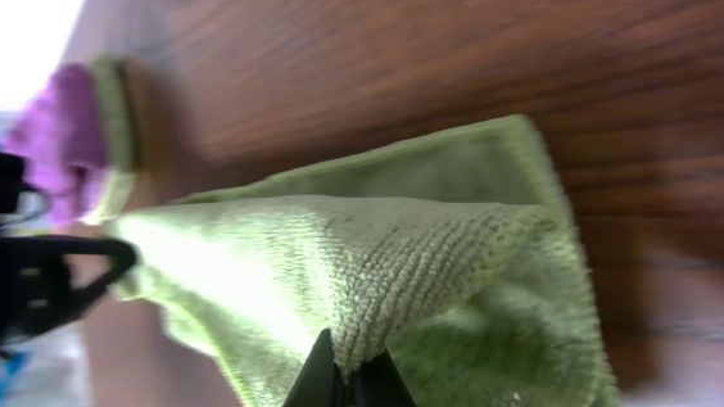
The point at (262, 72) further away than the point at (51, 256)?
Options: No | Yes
No
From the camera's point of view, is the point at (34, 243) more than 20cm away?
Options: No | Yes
Yes
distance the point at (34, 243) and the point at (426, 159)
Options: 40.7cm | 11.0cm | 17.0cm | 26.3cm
26.3cm
